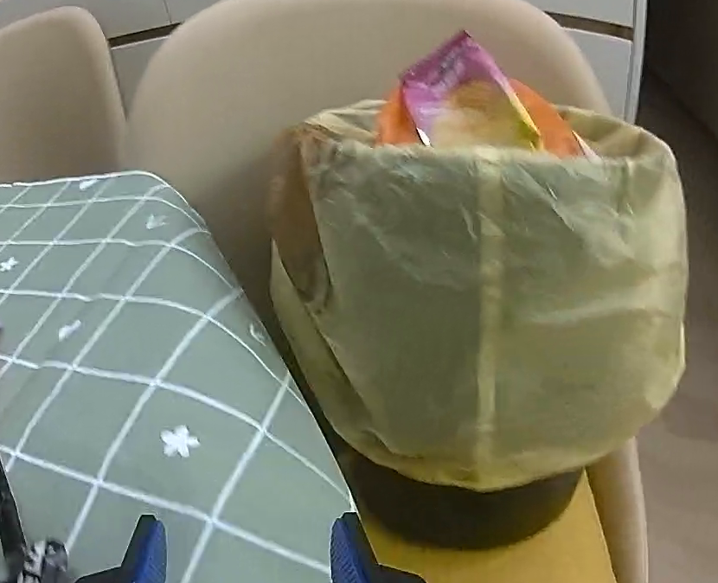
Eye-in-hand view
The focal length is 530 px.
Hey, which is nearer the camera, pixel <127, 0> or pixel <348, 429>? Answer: Pixel <348, 429>
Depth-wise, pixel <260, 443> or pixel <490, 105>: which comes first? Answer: Pixel <260, 443>
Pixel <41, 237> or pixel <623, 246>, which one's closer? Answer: Pixel <623, 246>
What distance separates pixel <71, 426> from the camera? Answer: 192 millimetres
